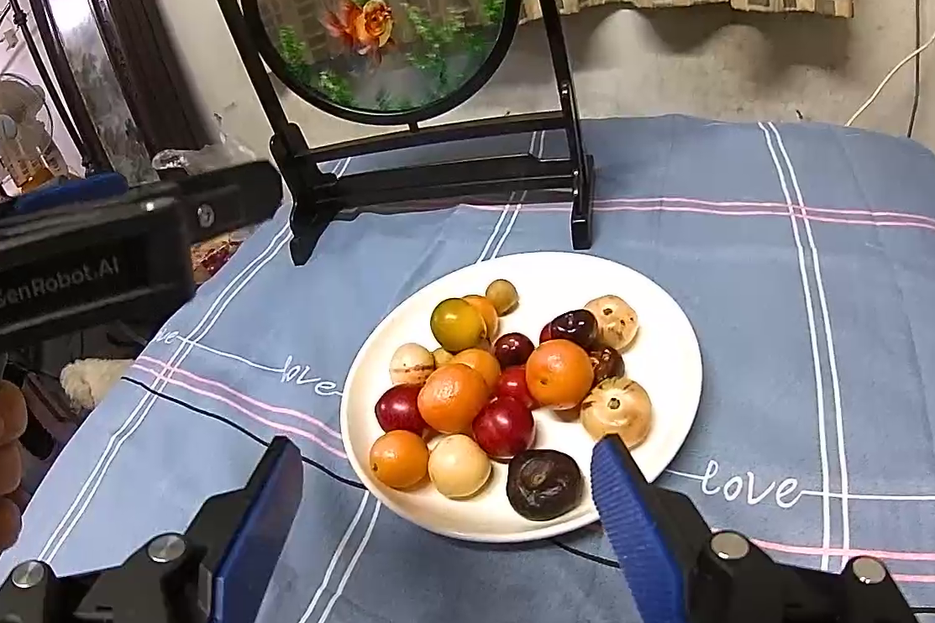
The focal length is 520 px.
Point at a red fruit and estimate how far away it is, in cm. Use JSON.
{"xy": [505, 428], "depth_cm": 31.2}
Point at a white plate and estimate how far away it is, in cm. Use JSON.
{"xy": [551, 284], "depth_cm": 42.7}
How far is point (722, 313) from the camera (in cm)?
36.4
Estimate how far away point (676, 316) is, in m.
0.342
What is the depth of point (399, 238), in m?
0.573
